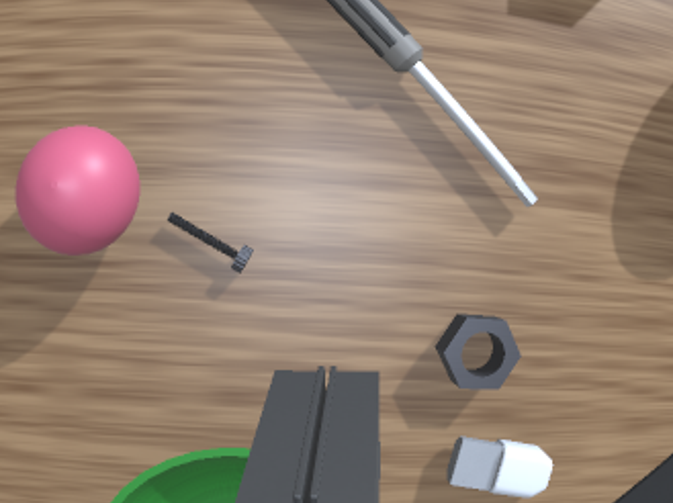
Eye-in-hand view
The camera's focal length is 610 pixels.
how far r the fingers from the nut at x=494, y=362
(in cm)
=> 13.4 cm
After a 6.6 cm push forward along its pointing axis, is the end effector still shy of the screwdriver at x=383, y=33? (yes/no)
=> yes
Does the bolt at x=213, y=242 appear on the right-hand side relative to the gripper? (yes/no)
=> no
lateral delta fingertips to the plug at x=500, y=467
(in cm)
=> 5.1 cm right
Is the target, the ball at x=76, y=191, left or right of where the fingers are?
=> left
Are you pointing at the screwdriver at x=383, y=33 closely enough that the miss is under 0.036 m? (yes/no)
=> no
